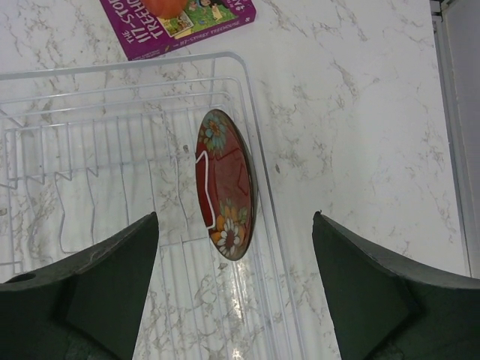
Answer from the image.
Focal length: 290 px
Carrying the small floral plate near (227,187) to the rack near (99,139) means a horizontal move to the left in the frame.
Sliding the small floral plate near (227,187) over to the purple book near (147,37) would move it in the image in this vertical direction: up.
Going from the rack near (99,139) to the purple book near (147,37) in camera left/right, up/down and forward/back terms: 6.1cm right, 13.9cm up and 0.7cm forward.
